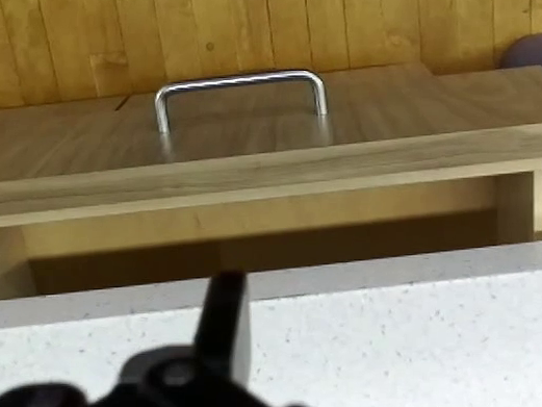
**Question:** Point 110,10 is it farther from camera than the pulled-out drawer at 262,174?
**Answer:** Yep.

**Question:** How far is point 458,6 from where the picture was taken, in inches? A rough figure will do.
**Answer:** Roughly 46 inches from the viewpoint.

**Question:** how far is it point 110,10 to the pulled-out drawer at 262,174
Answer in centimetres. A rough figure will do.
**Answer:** The distance is about 82 centimetres.

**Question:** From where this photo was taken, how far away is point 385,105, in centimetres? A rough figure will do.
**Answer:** It's roughly 49 centimetres from the lens.

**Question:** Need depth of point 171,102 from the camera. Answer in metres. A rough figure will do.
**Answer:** It's 0.56 metres away.

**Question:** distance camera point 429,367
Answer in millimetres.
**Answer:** It's roughly 409 millimetres from the lens.

